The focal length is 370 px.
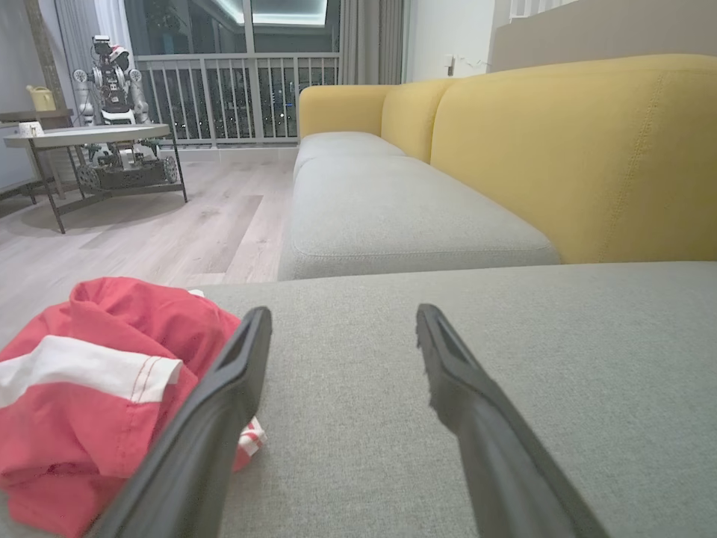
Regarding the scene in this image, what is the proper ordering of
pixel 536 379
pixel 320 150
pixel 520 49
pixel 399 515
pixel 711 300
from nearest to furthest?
pixel 399 515 → pixel 536 379 → pixel 711 300 → pixel 520 49 → pixel 320 150

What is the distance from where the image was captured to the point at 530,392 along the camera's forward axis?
0.964 feet

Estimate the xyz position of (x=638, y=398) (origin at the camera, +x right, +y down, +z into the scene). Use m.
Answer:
(0.222, 0.103, 0.288)

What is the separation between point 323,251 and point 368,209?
190 mm

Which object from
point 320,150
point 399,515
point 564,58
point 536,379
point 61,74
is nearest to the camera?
point 399,515

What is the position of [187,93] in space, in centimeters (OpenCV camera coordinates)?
(-170.4, -176.3, 361.2)

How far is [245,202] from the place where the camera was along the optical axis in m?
2.305

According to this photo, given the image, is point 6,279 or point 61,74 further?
point 61,74

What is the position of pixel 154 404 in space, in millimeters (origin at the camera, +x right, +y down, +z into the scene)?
(-108, 72, 184)

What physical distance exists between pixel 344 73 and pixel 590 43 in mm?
2772

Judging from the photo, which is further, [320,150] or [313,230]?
[320,150]

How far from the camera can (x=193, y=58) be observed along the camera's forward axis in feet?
11.461

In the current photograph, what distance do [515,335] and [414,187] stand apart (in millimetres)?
707

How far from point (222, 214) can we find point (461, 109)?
1364 millimetres

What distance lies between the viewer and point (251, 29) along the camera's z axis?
3467mm

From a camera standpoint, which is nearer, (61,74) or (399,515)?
(399,515)

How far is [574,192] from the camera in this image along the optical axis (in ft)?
2.471

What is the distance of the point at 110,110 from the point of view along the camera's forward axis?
2416 mm

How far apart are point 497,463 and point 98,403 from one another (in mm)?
210

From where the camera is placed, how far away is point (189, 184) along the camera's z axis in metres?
2.756

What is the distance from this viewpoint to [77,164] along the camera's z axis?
2331 mm

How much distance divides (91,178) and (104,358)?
2.818 meters

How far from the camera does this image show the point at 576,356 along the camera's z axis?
0.333 meters
